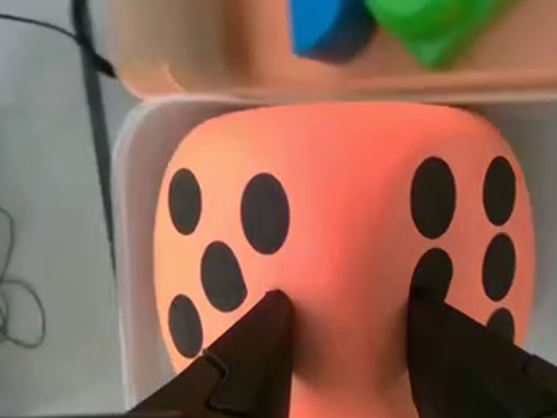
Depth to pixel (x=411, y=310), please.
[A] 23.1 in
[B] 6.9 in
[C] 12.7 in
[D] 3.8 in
D
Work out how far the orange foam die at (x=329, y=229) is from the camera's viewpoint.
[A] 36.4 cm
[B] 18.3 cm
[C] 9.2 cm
C
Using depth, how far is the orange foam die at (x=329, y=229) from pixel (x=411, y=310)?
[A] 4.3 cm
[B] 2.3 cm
B
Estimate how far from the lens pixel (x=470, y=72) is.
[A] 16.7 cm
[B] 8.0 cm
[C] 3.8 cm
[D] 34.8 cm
A
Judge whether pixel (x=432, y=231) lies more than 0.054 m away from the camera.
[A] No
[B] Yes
B
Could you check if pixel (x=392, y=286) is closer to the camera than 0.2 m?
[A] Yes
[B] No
A
